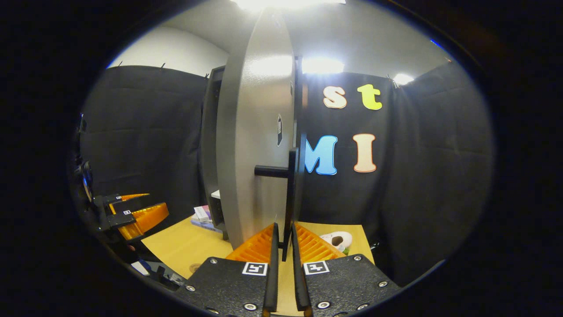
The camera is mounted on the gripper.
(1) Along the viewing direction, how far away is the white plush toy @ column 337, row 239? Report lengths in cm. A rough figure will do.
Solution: 49 centimetres.
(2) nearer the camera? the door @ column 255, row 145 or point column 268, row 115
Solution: The door @ column 255, row 145.
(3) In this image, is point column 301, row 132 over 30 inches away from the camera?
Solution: No.
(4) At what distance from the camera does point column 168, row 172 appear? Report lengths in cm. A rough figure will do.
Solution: 78 centimetres.
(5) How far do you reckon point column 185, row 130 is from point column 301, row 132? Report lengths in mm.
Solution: 973 millimetres.
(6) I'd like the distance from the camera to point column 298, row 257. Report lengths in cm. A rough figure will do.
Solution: 7 centimetres.
